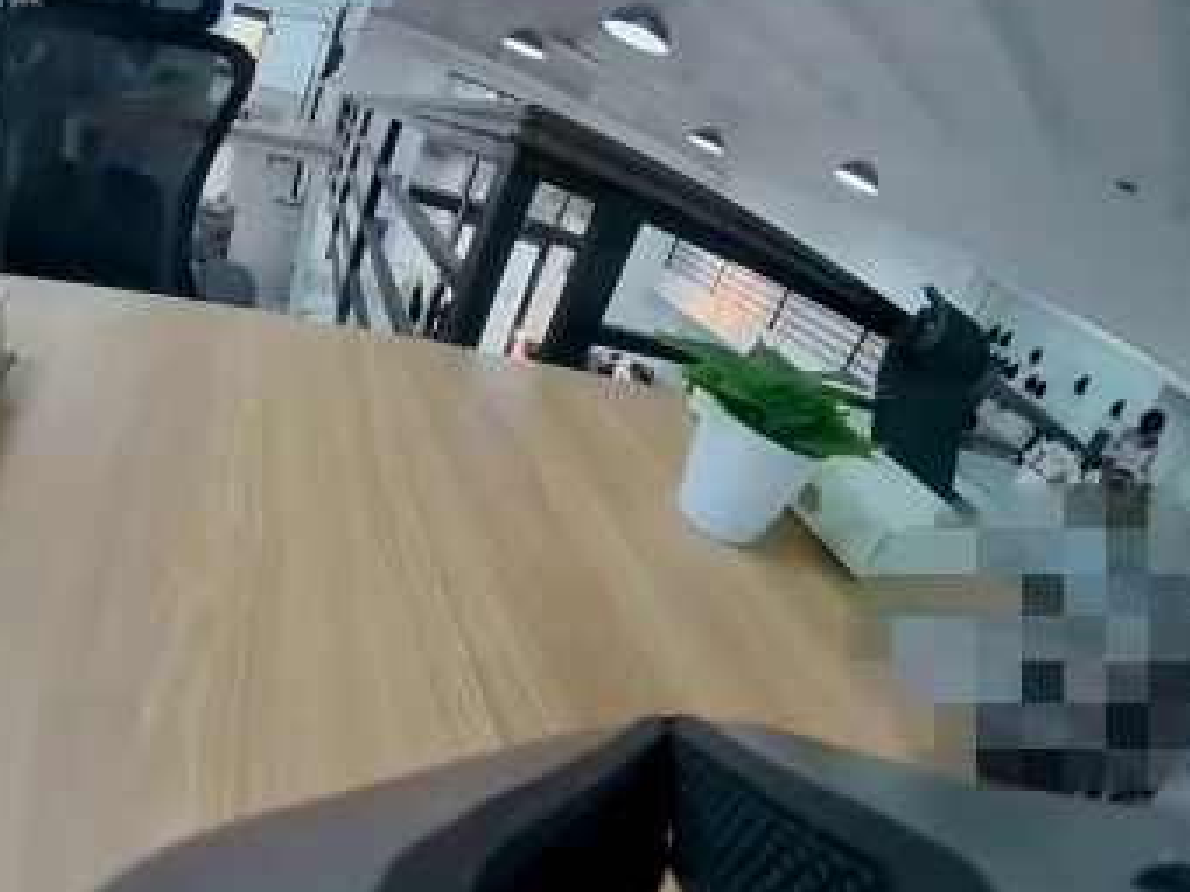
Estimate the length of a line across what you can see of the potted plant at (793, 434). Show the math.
Actual size ≈ 12.1 cm
Edges: (693, 443), (853, 430)
Apparent size = sqrt((853 - 693)^2 + (443 - 430)^2) = 161 px
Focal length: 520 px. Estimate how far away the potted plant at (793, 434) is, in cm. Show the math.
Depth = focal length * actual size / apparent size = 520 * 12.1 / 161 = 39.1 cm
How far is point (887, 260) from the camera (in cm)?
584.9
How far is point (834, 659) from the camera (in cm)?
33.9
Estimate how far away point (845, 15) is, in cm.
370.6
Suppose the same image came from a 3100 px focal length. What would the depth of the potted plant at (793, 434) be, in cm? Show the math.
Depth = focal length * actual size / apparent size = 3100 * 12.1 / 161 = 233.0 cm
